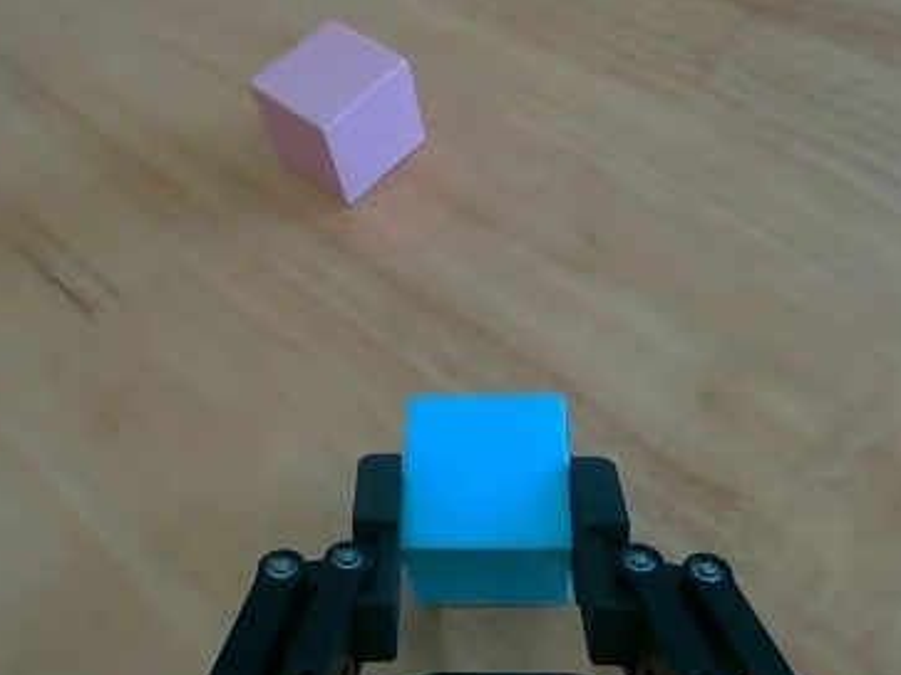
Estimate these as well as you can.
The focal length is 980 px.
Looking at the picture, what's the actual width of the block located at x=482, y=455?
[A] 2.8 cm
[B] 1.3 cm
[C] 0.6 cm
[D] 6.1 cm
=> [A]
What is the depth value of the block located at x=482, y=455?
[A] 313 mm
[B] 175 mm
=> [B]
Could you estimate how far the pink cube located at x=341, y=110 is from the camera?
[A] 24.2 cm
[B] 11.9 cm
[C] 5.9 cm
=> [A]
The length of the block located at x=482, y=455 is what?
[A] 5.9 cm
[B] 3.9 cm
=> [B]
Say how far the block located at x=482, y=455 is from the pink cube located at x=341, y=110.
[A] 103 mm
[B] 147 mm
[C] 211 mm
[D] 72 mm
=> [A]
